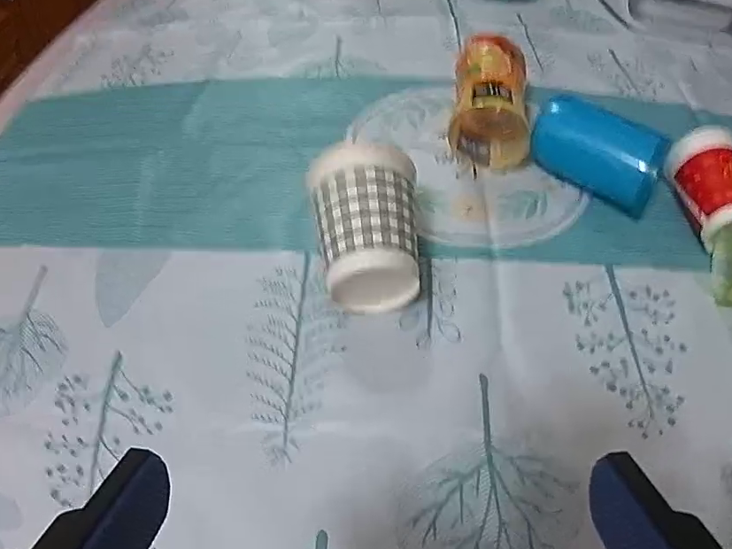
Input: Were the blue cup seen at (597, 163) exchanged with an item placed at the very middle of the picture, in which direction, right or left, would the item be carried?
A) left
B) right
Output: B
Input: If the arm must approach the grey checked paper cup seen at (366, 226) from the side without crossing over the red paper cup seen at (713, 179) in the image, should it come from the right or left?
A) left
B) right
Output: A
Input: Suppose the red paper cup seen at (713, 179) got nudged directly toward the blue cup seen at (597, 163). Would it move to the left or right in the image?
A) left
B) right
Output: A
